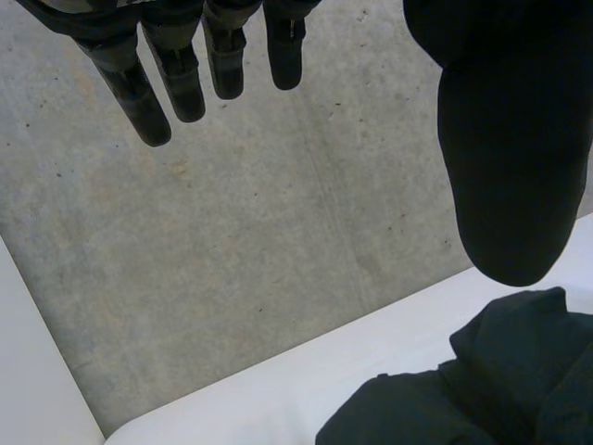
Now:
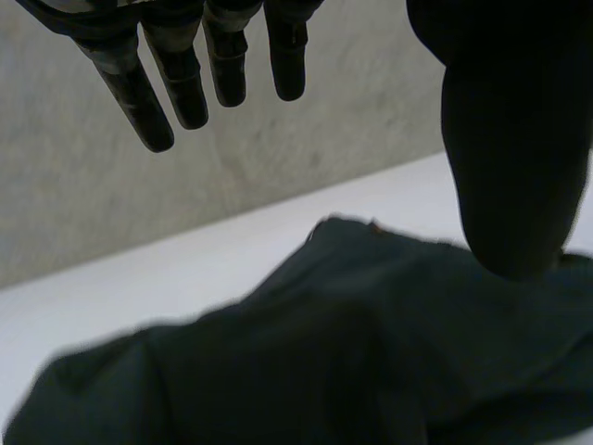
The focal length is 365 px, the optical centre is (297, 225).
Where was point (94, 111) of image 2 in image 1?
[244, 230]
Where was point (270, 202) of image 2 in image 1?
[405, 293]
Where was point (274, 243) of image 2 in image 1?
[432, 346]
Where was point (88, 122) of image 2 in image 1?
[239, 241]
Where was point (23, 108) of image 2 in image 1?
[188, 237]
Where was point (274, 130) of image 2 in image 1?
[404, 222]
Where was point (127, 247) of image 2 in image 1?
[275, 353]
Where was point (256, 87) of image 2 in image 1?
[384, 185]
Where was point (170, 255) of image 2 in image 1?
[322, 361]
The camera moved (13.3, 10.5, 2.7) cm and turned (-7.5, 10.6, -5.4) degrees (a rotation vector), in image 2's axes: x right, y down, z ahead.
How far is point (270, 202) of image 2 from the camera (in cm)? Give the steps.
In image 1: (405, 293)
Lens distortion: small
Without the rotation = (405, 293) rotated by (7.5, -10.6, 5.4) degrees = (329, 249)
Shift in x = 329 − 270 = 59 px
Pixels from centre = 329 − 297 = 32 px
Depth = (focal length × move right − pixels from centre × move ahead) ÷ shift = (365 × 13.3 − 32 × 2.7) ÷ 59 = (4854.5 − 86.4) ÷ 59 = 4768.1 ÷ 59 = 80.8 cm
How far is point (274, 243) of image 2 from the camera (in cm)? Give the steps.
In image 1: (432, 346)
Lens distortion: small
Without the rotation = (432, 346) rotated by (7.5, -10.6, 5.4) degrees = (347, 299)
Shift in x = 347 − 274 = 73 px
Pixels from centre = 347 − 297 = 50 px
Depth = (focal length × move right − pixels from centre × move ahead) ÷ shift = (365 × 13.3 − 50 × 2.7) ÷ 73 = (4854.5 − 135) ÷ 73 = 4719.5 ÷ 73 = 64.7 cm
